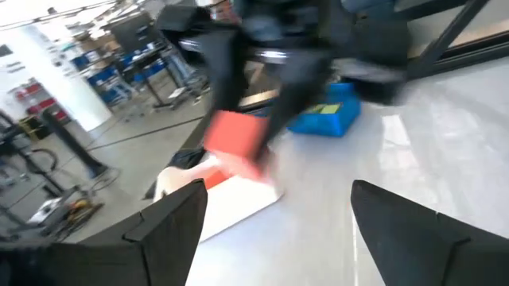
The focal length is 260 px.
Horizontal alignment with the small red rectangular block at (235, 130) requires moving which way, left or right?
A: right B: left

B

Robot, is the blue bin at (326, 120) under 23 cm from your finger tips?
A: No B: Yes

A

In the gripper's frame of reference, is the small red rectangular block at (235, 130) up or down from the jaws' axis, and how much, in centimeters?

up by 1.0 cm

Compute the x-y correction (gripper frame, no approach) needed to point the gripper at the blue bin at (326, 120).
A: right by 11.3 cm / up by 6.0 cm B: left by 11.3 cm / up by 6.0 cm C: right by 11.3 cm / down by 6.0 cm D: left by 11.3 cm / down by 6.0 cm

C

